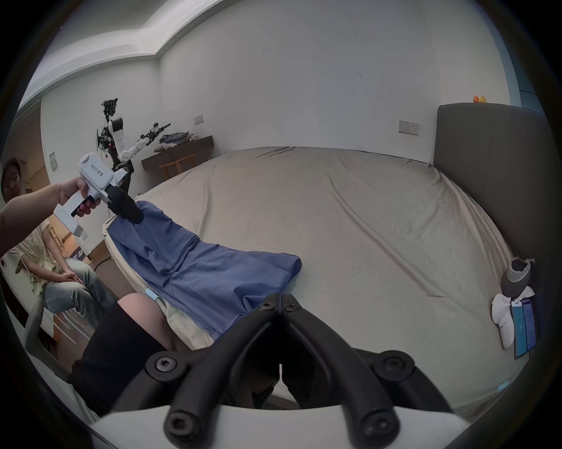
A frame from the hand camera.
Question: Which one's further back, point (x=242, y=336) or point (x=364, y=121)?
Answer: point (x=364, y=121)

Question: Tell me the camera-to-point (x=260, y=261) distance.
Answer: 307 millimeters

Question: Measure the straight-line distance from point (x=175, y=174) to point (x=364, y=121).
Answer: 1898 millimeters

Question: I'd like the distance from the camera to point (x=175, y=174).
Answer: 1537 millimeters

